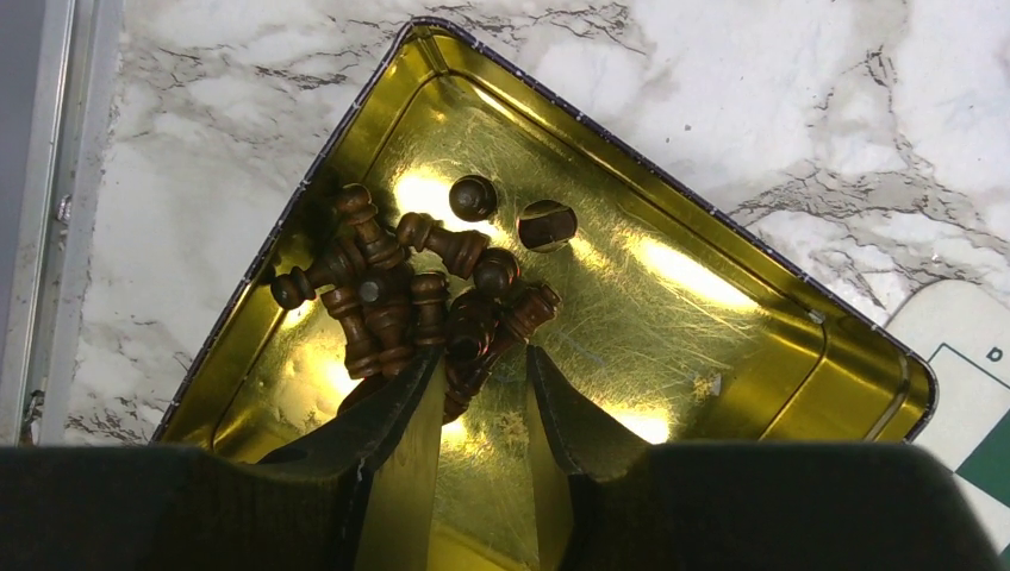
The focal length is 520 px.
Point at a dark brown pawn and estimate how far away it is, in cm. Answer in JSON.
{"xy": [457, 246], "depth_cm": 16.4}
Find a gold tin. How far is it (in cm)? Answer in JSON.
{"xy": [714, 347], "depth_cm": 18.5}
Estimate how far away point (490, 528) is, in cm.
19.9
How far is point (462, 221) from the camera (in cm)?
17.8
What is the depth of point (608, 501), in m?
0.046
